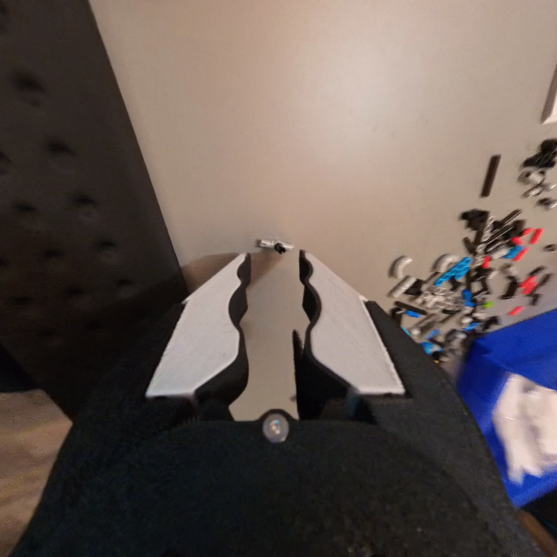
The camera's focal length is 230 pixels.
What depth does the camera see the counter located at column 301, row 120 at?
=> 13.8cm
Give me the direct distance from the surface at column 546, row 544 to the counter located at column 301, row 120.
=> 441.3cm
What distance is the surface at column 546, row 544 from the camera at?
=> 233.2cm
What depth does the camera see the surface at column 547, row 258 at?
=> 26.1cm
